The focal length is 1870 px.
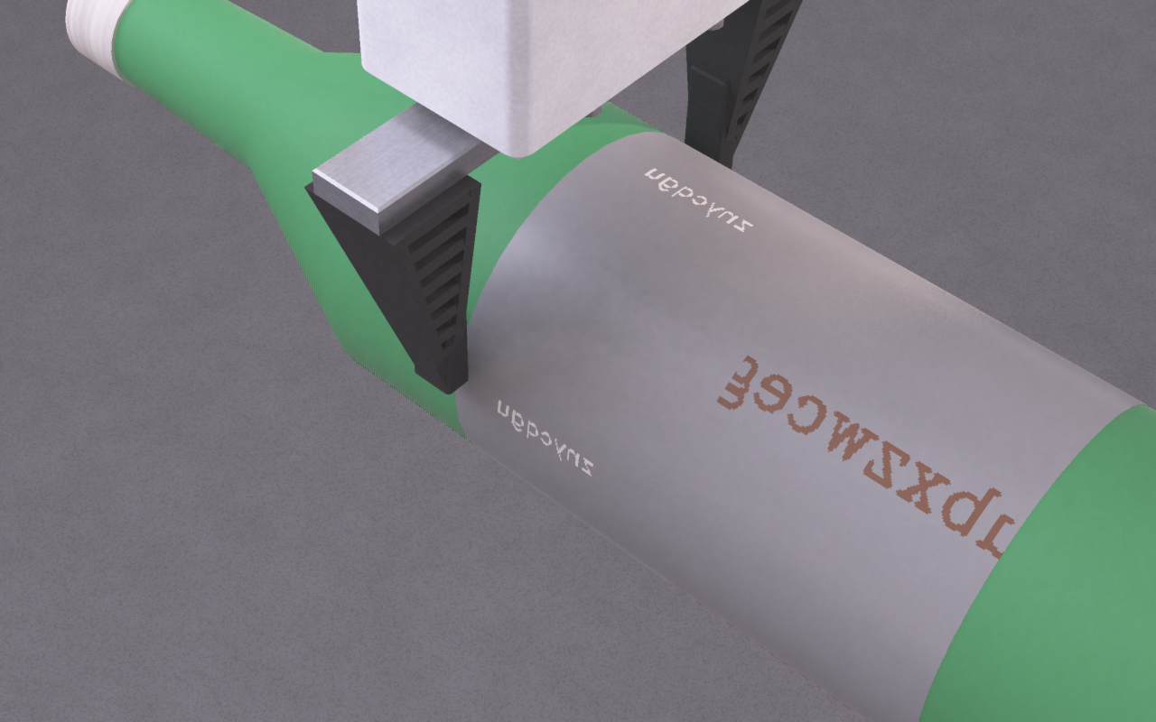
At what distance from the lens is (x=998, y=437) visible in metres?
0.315

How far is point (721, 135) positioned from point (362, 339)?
8.6cm

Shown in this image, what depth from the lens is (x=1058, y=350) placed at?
6.480 ft

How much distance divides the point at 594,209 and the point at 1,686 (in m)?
1.442

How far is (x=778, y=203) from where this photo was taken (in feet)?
1.188

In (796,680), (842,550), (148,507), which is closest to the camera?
(842,550)

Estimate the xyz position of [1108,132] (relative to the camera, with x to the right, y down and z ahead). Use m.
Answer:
(0.631, -0.272, 2.226)

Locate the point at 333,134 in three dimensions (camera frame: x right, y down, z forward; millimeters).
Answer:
(-50, -47, 385)

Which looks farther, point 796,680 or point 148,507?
point 148,507

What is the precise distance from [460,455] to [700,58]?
1488 mm

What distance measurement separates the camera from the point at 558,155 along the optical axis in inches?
14.26

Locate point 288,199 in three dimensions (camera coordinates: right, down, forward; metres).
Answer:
(-0.061, -0.034, 0.395)

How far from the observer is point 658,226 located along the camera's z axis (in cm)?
34.9

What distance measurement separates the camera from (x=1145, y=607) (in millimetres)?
296

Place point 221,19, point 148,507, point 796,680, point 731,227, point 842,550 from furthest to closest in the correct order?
point 148,507 → point 796,680 → point 221,19 → point 731,227 → point 842,550

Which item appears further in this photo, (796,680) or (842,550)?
(796,680)

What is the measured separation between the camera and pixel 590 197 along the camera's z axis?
355 millimetres

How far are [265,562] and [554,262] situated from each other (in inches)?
57.31

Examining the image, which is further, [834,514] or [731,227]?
[731,227]

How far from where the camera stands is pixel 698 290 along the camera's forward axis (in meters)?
0.340

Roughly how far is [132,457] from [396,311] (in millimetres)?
1567

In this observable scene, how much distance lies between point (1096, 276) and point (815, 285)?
179.6 cm

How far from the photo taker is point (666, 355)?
33.7cm
